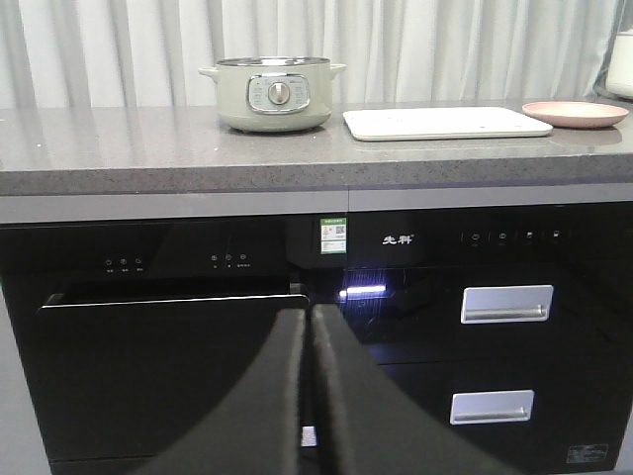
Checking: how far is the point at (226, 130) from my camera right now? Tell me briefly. Looking through the camera, the point at (226, 130) is about 3.4 feet away.
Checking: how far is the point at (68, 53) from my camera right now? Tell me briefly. Looking through the camera, the point at (68, 53) is about 4.4 feet away.
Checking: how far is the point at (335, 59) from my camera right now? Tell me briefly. Looking through the camera, the point at (335, 59) is about 4.4 feet away.
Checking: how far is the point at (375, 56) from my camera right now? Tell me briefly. Looking through the camera, the point at (375, 56) is about 4.3 feet away.
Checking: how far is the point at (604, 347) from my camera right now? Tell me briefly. Looking through the camera, the point at (604, 347) is about 3.1 feet away.
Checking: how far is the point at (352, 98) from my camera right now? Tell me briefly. Looking through the camera, the point at (352, 98) is about 4.5 feet away.
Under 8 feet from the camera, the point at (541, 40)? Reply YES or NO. YES.
